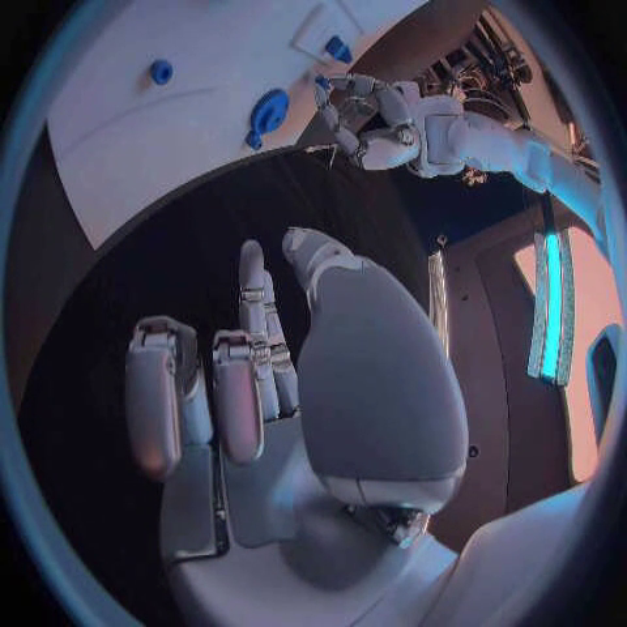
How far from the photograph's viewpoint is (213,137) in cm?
15.3

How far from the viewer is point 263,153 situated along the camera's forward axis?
27.3 centimetres

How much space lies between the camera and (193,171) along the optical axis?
0.559ft

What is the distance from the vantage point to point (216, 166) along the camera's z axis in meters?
0.200

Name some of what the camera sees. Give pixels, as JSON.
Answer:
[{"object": "bright cyan strip light", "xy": [553, 307]}]

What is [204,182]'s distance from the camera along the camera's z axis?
8.02 inches

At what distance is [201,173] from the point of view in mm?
185
